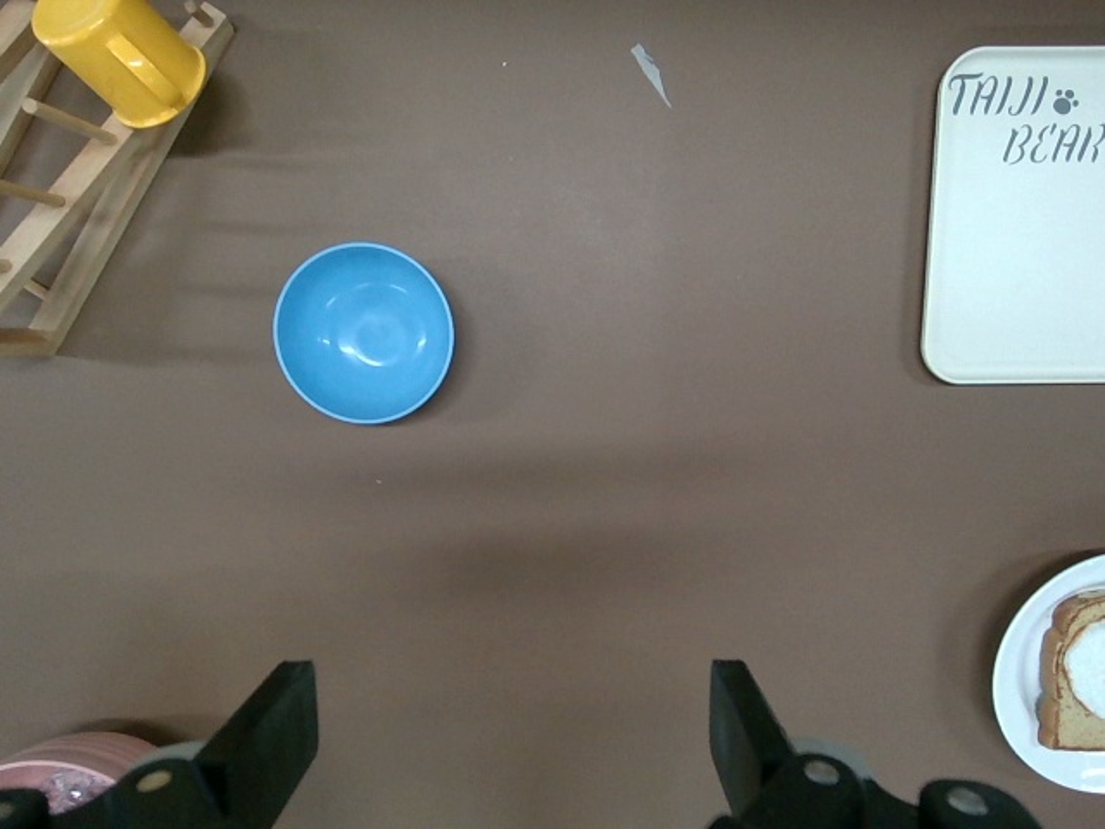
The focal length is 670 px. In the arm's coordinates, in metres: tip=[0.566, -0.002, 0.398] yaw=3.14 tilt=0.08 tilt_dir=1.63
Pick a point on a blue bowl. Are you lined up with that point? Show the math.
Blue bowl: pixel (363, 323)
Where the gripper would land: (543, 414)
Error right in the image ≈ -0.143 m
Error up in the image ≈ 0.079 m
Image right, in the arm's axes = (cos(yaw), sin(yaw)) = (cos(3.14), sin(3.14)) = (-1.000, 0.002)
Image up, in the arm's axes = (-sin(yaw), cos(yaw)) = (-0.002, -1.000)
Move = error right × image right + error up × image up = -0.143 × (-1.000, 0.002) + 0.079 × (-0.002, -1.000) = (0.143, -0.079) m
Target = tip + move = (0.566, -0.002) + (0.143, -0.079) = (0.709, -0.081) m
Distance to move = √(0.143² + (-0.079)²) = 0.163 m
Lined up (within 0.02 m)? 0.163 ≥ 0.02, so no
